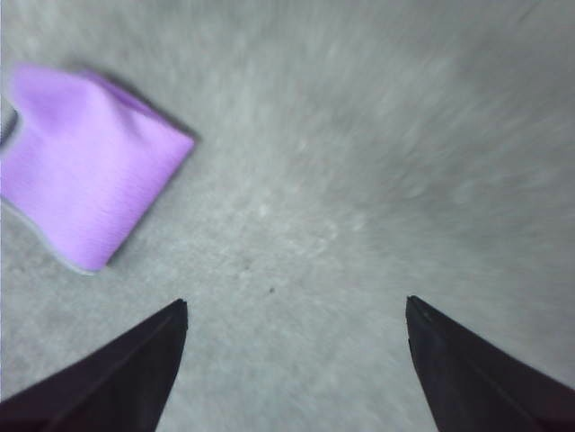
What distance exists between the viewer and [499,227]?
251 millimetres

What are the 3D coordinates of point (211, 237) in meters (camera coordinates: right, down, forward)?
(-0.060, 0.016, 0.290)

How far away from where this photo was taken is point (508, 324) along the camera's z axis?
245mm

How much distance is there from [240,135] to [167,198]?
7.1 cm

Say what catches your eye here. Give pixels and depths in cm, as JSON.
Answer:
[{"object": "clothes", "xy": [85, 175], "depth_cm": 30.6}]

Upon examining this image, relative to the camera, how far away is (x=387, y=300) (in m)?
0.261

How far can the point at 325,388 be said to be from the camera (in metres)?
0.264

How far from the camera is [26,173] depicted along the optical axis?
311 millimetres

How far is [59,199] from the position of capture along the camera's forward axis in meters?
0.305

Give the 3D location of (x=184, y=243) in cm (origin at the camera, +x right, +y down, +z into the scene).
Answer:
(-8.0, 2.1, 29.4)

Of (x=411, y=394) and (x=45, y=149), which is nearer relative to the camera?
(x=411, y=394)

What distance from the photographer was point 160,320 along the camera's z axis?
4.23 inches

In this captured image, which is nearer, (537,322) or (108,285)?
(537,322)

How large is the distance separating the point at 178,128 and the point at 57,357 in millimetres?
196

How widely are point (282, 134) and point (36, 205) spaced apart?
193 mm

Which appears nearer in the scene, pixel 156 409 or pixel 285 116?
pixel 156 409

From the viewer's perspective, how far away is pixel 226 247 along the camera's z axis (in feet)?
0.942

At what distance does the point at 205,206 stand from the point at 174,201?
2.5 centimetres
